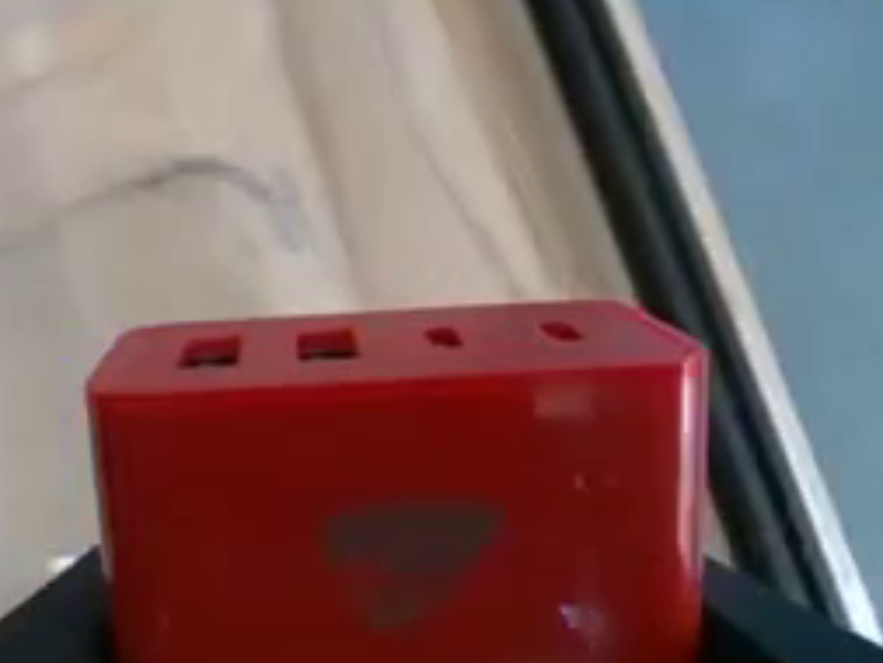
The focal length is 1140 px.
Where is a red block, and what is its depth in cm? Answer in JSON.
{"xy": [403, 479], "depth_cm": 7.9}
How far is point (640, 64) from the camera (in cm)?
39.3
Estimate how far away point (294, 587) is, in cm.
8.0
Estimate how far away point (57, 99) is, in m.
0.360
